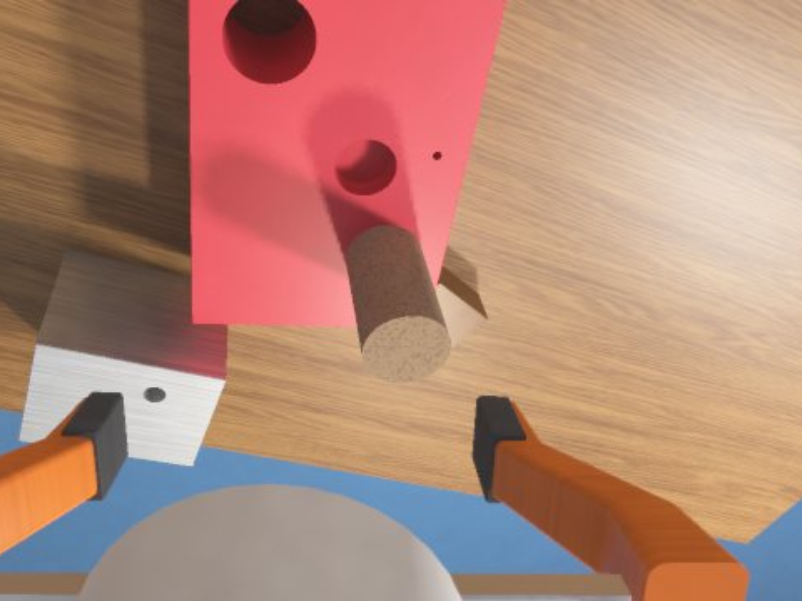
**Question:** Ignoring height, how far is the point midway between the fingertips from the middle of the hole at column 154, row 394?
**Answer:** 159 mm

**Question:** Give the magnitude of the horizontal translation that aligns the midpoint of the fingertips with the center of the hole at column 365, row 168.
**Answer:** 48 mm

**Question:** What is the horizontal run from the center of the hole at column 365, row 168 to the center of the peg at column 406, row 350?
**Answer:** 52 mm

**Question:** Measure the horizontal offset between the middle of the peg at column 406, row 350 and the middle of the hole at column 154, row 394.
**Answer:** 135 mm

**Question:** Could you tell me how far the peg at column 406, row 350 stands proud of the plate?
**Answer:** 69 mm

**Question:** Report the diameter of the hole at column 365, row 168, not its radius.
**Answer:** 29 mm

